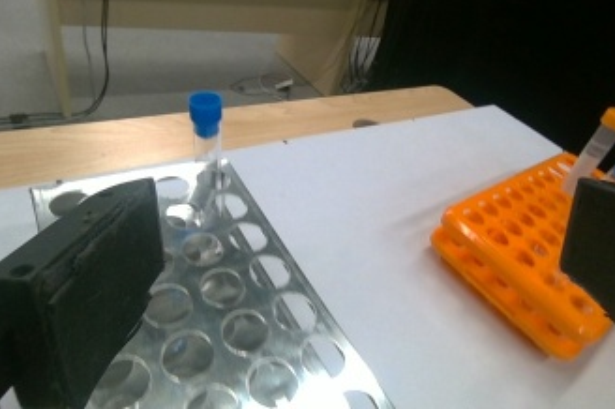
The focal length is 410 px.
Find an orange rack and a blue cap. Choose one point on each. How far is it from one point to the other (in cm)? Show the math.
Orange rack: pixel (499, 233), depth ≈ 30.7 cm
Blue cap: pixel (203, 100), depth ≈ 20.2 cm
Gap in the image plane ≈ 21.0 cm
Depth gap = 30.7 − 20.2 = 10.5 cm
Total distance = √(gap in the image plane² + depth gap²) = √(21.0² + 10.5²) = 23.5 cm
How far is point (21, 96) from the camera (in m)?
1.50
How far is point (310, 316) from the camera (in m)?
0.18
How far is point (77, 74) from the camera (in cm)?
152.0
